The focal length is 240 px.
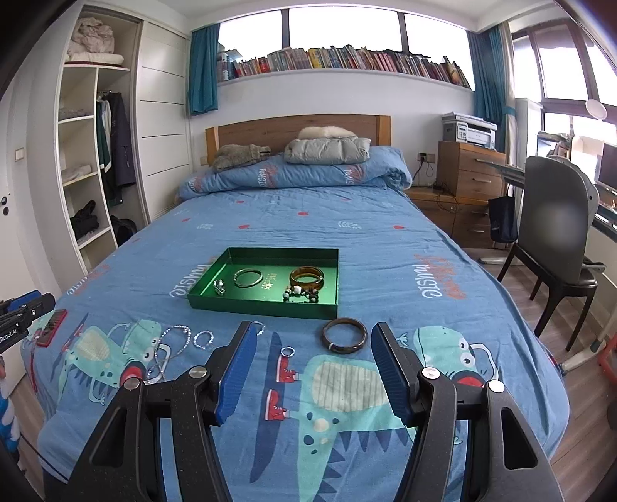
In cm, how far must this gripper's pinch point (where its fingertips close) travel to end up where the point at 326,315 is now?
28.7

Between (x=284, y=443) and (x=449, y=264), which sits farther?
(x=449, y=264)

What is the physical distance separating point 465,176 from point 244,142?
5.864 ft

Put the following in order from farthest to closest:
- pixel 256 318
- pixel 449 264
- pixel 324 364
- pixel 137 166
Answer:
pixel 137 166
pixel 449 264
pixel 256 318
pixel 324 364

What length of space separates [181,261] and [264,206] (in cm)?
56.4

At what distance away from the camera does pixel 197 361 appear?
1.097 ft

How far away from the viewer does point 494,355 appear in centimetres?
29.3

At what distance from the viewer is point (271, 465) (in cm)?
20.2

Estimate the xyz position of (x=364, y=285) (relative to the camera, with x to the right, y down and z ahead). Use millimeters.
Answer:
(107, 47, 500)

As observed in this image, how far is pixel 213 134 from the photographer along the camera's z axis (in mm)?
1711

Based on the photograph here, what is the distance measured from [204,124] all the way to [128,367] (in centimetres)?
213.0

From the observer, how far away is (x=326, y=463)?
20.5 centimetres

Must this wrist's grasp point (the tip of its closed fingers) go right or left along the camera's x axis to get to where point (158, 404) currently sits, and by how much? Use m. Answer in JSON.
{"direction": "left", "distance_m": 0.056}

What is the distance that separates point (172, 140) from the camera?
1.537 m

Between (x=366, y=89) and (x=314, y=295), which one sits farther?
(x=366, y=89)

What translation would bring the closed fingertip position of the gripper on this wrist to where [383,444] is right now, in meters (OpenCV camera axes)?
(0.082, 0.181, 0.087)

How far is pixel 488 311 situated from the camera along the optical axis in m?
0.390

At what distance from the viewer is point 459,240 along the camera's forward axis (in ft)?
5.485

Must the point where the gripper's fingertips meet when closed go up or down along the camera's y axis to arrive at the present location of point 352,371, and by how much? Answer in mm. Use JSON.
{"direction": "down", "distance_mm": 120}

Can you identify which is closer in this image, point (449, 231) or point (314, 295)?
point (314, 295)

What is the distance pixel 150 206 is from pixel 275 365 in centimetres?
167.1

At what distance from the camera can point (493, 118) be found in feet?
4.360

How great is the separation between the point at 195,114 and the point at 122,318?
200.7cm

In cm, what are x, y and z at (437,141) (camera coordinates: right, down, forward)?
(106.7, -105.6, 167.2)

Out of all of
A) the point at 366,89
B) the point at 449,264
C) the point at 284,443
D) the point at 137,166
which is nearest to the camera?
the point at 284,443

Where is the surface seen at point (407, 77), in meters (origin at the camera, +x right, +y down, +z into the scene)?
(0.784, -1.562, 1.422)

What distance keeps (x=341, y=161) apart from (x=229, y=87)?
128.9 cm
